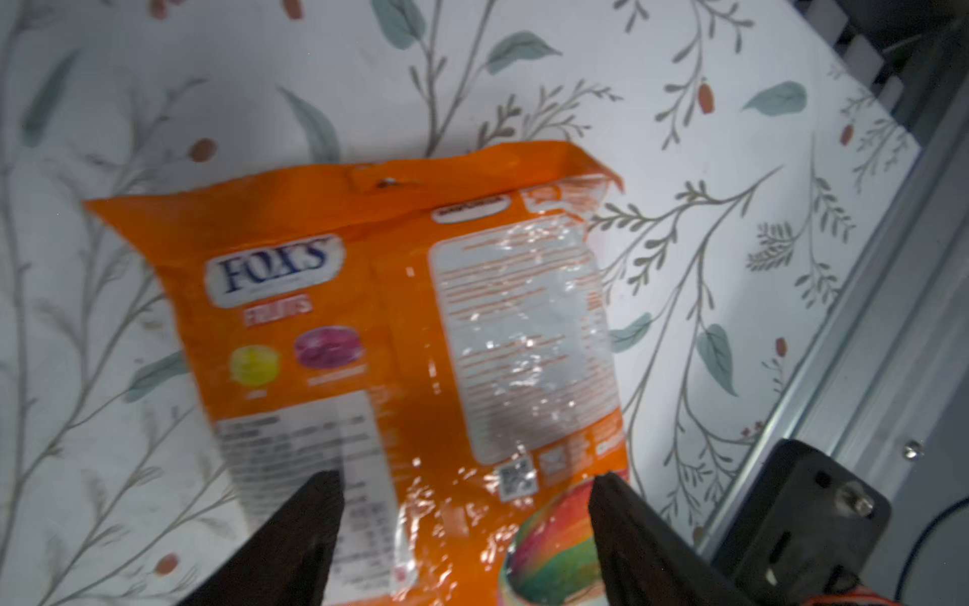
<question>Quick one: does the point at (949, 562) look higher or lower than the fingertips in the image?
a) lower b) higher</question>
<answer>a)</answer>
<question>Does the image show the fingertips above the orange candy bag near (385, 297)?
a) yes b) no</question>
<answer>b)</answer>
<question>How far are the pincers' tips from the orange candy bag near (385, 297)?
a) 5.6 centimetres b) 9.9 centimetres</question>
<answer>a)</answer>
